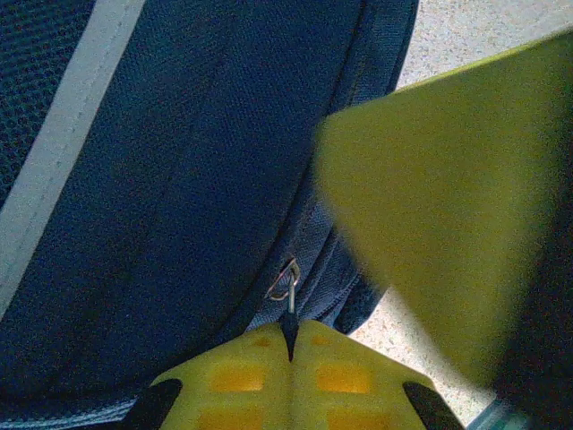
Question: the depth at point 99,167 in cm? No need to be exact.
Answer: 7 cm

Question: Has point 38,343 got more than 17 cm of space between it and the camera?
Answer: No

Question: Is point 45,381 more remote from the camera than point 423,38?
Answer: No

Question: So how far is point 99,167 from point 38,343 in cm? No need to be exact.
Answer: 4 cm

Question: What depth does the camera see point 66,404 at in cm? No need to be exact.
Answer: 8 cm

